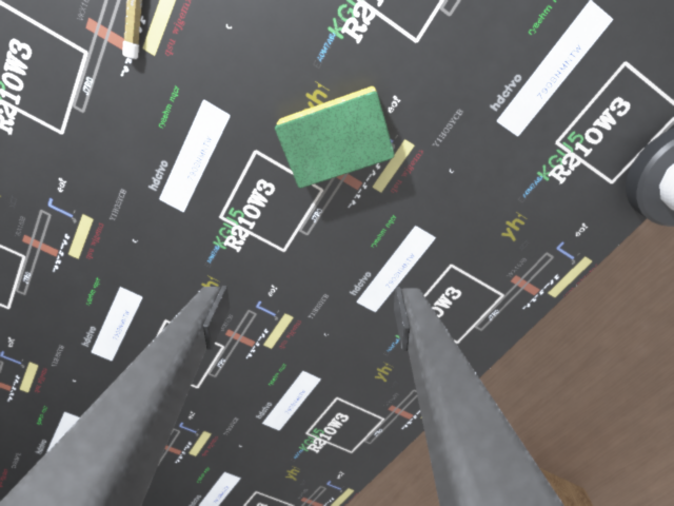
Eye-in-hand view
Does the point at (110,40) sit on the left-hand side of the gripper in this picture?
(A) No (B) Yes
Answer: B
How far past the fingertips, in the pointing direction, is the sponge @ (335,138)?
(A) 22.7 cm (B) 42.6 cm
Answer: A
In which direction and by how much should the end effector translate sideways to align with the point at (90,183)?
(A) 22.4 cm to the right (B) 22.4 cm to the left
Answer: B
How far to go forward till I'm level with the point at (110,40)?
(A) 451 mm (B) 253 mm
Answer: B
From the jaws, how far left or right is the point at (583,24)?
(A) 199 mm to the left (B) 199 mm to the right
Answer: B
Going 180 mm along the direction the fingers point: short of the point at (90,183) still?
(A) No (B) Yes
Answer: B
